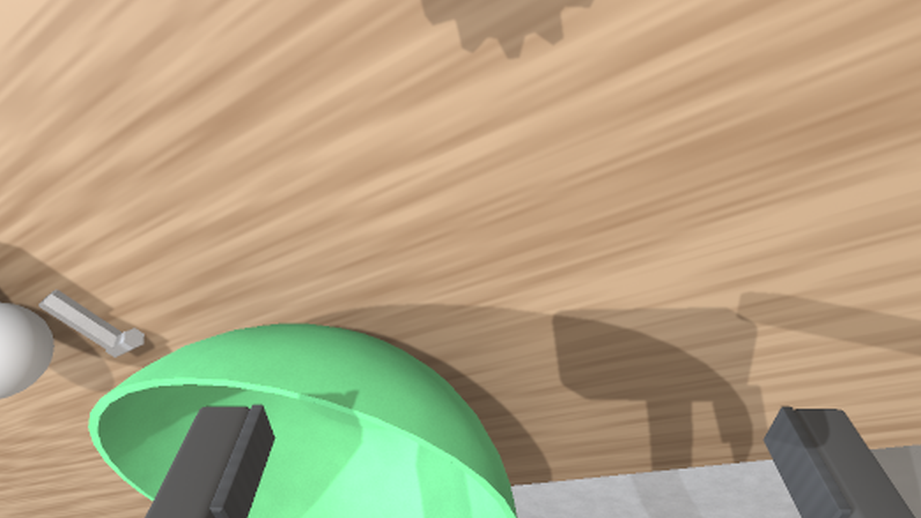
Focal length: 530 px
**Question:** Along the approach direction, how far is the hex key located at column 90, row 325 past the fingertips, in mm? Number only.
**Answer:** 95

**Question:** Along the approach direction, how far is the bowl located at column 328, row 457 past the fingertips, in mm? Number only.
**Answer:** 81

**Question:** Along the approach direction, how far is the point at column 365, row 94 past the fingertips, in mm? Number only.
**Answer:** 67

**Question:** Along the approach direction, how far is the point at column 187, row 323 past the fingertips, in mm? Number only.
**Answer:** 94

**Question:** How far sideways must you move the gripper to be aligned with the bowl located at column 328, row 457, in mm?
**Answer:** left: 82

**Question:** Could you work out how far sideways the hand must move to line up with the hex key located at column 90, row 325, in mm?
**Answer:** left: 174

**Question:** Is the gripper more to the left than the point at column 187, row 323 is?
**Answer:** nope

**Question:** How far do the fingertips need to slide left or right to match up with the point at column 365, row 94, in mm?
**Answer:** left: 38

